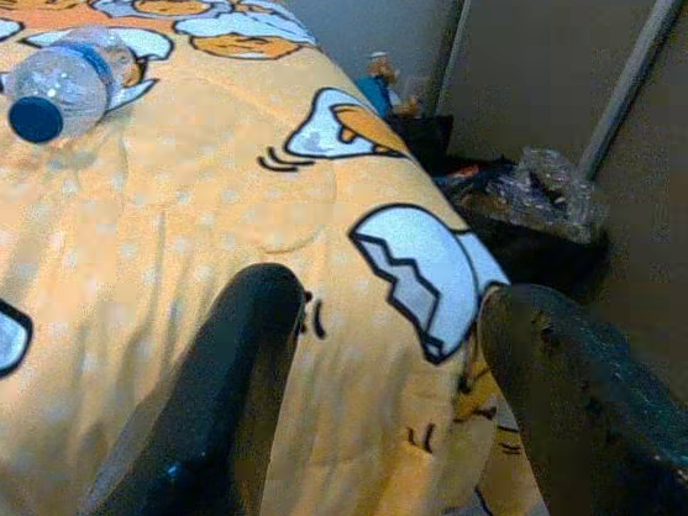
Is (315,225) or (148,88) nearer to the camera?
(315,225)

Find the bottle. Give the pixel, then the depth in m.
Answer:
(67, 80), 0.379 m

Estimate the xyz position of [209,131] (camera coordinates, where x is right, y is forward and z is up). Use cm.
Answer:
(-11.4, 42.8, 10.7)

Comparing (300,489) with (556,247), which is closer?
(300,489)

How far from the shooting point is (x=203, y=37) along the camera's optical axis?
2.054ft

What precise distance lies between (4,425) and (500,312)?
27.2 centimetres

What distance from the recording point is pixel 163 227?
33.2 cm

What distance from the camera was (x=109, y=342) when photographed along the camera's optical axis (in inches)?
11.23

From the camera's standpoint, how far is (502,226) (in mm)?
979

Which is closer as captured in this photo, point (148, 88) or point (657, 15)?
point (148, 88)

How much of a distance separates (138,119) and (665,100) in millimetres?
954

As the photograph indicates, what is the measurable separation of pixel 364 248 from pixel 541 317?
0.897 feet

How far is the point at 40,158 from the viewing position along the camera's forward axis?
36.2cm

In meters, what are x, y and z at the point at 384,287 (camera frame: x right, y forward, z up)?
(0.028, 0.345, -0.020)

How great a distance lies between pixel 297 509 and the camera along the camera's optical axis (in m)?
0.371

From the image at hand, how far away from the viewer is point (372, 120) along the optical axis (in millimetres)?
514

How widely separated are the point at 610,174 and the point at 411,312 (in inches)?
36.29

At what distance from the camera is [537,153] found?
1082mm
